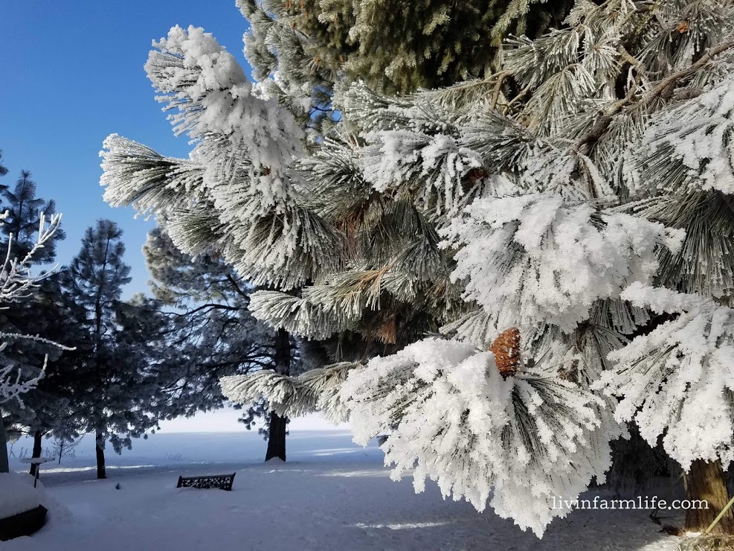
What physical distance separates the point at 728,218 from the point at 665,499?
19.3ft

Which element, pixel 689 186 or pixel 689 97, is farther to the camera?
pixel 689 97

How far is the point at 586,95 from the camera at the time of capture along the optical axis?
2.66 metres

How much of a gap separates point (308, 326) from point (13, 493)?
426cm

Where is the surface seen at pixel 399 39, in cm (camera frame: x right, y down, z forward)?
(27, -192, 363)

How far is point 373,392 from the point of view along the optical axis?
0.99 m

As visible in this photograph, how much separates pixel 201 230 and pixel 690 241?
2021 mm

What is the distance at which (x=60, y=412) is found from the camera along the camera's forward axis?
1211 cm

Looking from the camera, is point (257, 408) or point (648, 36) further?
point (257, 408)

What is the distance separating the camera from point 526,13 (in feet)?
11.3

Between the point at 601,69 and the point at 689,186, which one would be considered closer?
the point at 689,186

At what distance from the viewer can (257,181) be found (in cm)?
155

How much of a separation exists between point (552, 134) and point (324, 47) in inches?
110

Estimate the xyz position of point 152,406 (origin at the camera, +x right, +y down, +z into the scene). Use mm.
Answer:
(-6438, 3909, 13359)

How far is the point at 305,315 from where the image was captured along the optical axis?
3.43 metres

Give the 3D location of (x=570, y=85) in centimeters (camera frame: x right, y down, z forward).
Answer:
(126, -117, 275)

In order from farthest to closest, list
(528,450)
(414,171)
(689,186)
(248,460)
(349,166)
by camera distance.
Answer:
(248,460) → (349,166) → (414,171) → (689,186) → (528,450)

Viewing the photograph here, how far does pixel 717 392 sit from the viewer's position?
793 millimetres

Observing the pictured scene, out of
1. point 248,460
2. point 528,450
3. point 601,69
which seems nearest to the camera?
point 528,450

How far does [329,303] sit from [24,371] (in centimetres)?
1032

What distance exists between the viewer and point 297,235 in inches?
70.7

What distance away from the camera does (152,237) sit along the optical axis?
45.6 feet

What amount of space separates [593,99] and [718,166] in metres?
1.56
